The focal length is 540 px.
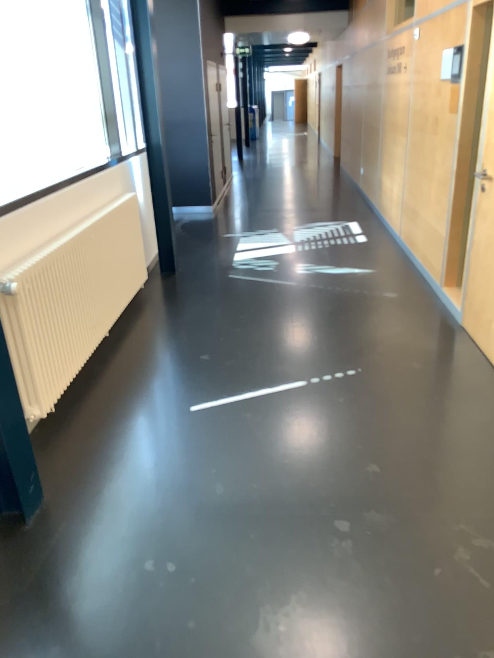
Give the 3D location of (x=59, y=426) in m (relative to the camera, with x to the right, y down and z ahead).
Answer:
(-0.97, 0.54, 2.81)

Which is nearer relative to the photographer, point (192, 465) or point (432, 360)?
point (192, 465)

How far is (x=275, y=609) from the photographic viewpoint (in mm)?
1776

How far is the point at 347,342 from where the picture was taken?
3613mm

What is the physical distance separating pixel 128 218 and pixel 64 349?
1657 millimetres

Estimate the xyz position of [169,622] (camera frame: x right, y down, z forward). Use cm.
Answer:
(-25, 97, 175)

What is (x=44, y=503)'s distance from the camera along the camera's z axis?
2275mm

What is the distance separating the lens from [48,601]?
1838 mm

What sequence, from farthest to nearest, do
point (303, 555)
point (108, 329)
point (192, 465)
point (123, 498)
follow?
point (108, 329) > point (192, 465) > point (123, 498) > point (303, 555)

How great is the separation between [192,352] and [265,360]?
1.61ft

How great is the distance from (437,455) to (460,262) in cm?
190

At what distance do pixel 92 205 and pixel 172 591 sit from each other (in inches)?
103

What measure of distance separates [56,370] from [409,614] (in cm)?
200

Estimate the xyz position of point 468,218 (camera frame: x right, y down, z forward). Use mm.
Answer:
(1586, -738, 3869)

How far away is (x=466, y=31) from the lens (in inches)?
145

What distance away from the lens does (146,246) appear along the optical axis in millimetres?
4848

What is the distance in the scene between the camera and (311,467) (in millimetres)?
2434

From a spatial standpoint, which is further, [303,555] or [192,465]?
[192,465]

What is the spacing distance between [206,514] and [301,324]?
6.49ft

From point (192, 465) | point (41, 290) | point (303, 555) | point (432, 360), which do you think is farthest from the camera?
point (432, 360)

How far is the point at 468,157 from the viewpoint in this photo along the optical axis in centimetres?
380

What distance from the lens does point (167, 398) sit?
10.0 feet
